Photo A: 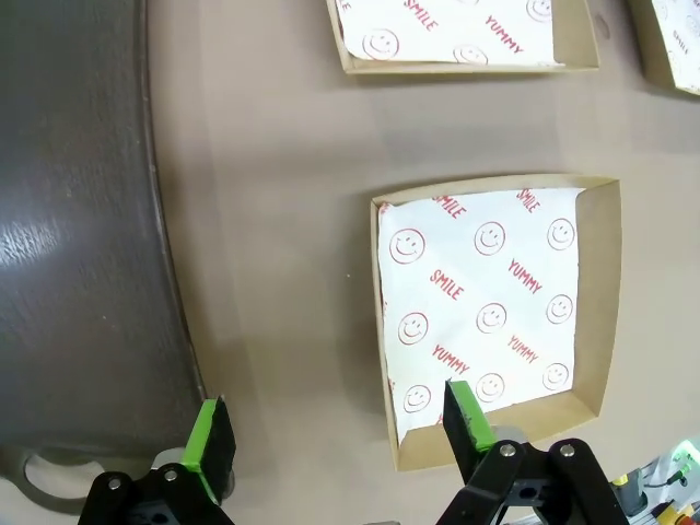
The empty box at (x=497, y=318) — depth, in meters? 0.208 metres
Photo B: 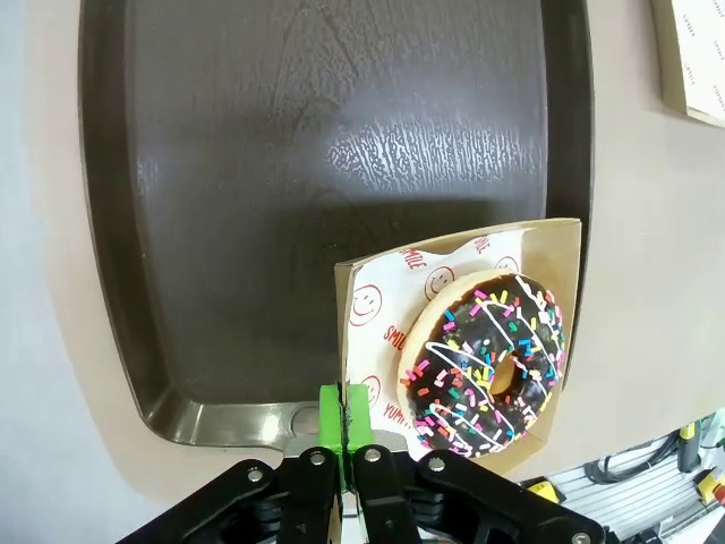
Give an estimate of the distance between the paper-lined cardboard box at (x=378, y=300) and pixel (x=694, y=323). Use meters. 0.330 metres
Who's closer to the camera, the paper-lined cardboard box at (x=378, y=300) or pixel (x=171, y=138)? the paper-lined cardboard box at (x=378, y=300)
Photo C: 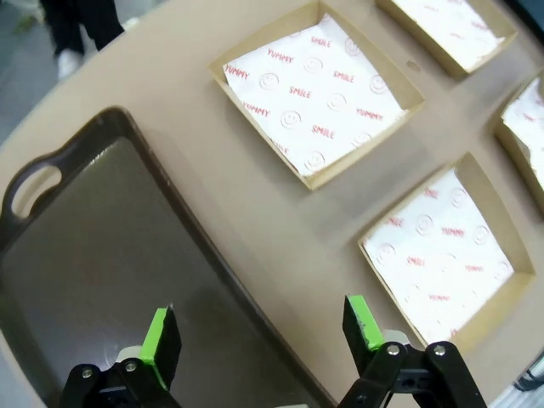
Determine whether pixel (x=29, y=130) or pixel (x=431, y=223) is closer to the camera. pixel (x=431, y=223)
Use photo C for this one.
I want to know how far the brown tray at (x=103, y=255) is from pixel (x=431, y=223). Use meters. 0.301 metres
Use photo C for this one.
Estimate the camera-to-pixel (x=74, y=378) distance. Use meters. 0.075 metres
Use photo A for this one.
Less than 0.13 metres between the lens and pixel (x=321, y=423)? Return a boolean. false
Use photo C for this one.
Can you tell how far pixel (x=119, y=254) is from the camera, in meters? 0.256 metres
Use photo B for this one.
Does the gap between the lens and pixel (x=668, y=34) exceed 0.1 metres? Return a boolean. true
